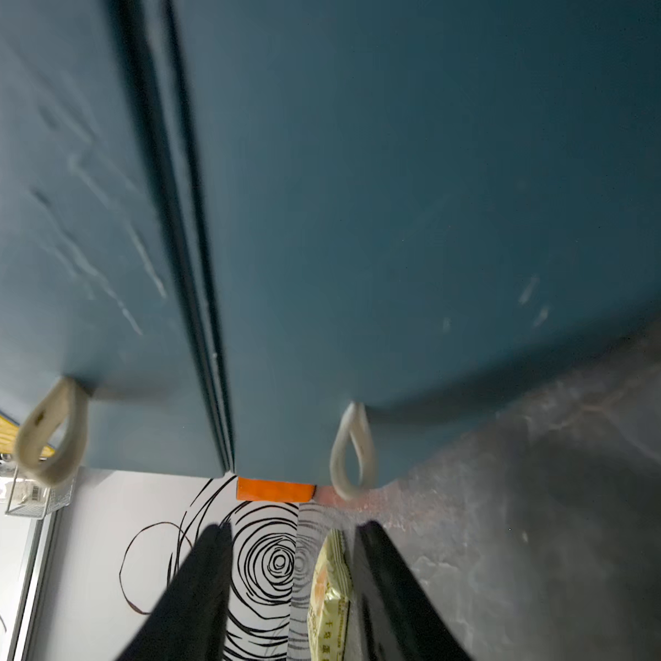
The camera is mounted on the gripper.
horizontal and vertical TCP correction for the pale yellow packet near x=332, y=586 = right by 2 centimetres; down by 14 centimetres
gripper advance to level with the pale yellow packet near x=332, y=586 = 7 centimetres
